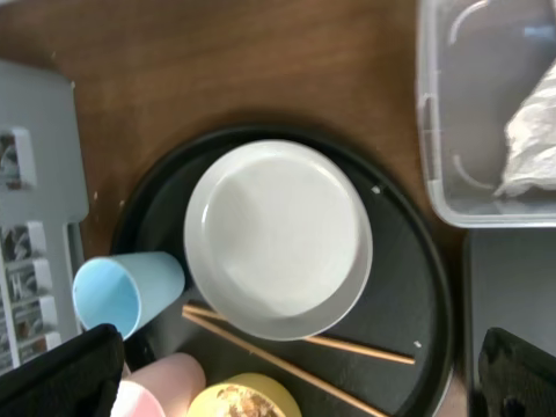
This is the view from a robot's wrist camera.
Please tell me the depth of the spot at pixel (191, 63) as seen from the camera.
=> approx. 393 millimeters
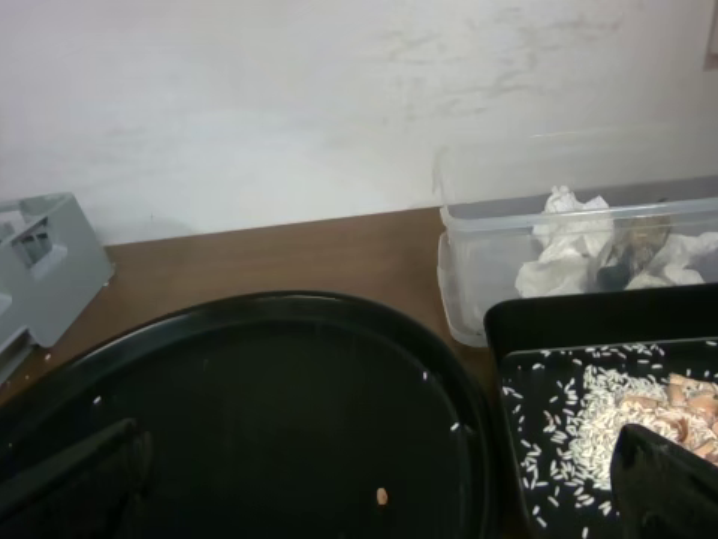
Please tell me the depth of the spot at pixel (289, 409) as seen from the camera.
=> approx. 342 millimeters
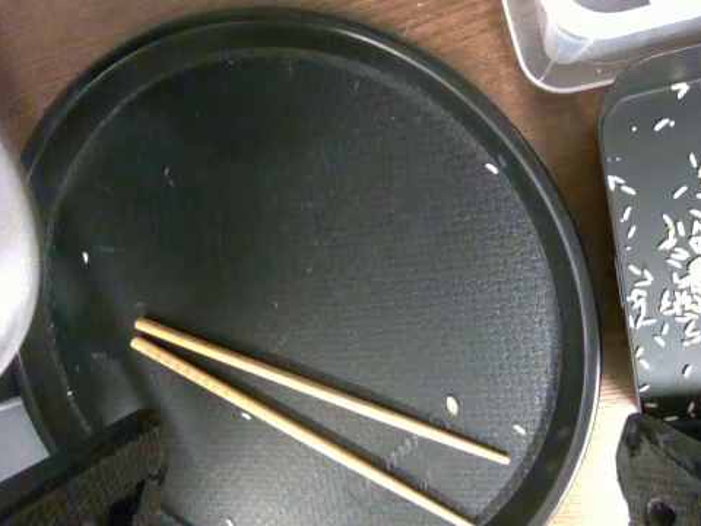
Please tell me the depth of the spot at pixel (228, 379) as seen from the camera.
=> approx. 305 millimeters
